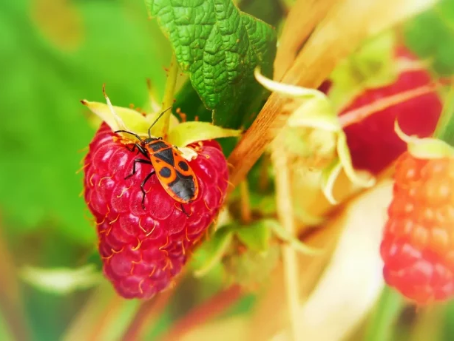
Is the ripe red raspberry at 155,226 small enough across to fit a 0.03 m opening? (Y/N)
Y

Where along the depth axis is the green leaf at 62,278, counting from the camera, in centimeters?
~11.7 cm

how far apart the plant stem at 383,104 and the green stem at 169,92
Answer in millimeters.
~33 mm

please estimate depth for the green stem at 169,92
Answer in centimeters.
~9.2 cm

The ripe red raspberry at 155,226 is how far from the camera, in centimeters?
~9.0 cm

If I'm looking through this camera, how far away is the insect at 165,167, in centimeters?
~8.8 cm

